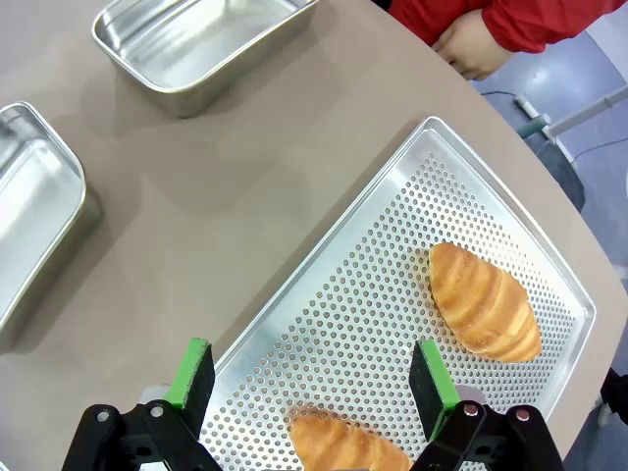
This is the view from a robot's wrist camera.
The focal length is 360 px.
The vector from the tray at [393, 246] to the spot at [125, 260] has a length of 8 inches.
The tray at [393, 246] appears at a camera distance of 11 inches.
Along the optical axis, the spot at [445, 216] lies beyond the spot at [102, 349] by 3 inches.
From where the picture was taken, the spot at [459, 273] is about 10 inches away.
